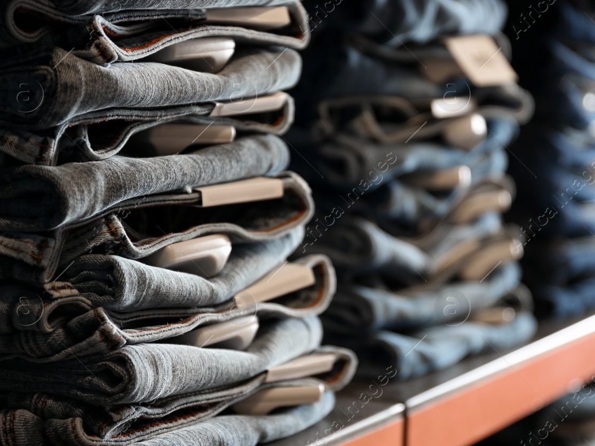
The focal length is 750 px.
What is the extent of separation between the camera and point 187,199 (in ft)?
1.55

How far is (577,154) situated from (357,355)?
416 millimetres

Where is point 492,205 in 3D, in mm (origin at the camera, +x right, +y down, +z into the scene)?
(214, -19, 806)

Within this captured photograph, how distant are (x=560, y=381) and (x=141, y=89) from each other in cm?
60

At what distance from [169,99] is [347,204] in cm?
28

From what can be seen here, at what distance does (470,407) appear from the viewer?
0.69m

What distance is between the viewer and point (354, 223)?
670 mm

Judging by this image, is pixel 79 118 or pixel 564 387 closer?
pixel 79 118

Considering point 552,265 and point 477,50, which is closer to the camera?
point 477,50

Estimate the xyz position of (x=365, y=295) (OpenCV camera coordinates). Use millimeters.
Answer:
(62, 66, 671)

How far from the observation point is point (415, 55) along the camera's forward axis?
28.2 inches

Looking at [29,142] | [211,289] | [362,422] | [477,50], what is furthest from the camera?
[477,50]

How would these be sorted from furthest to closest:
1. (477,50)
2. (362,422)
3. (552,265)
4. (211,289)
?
(552,265) > (477,50) > (362,422) > (211,289)

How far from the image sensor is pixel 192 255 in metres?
0.47

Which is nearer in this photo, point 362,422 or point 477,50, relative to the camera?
point 362,422

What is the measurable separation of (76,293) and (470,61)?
0.47m

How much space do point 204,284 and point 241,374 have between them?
70 mm

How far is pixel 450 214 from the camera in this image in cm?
78

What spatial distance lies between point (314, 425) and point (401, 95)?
320mm

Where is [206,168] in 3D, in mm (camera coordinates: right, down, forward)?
(-57, -34, 475)

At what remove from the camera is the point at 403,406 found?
0.61 meters

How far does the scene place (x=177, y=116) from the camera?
469 millimetres

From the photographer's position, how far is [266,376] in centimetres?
53
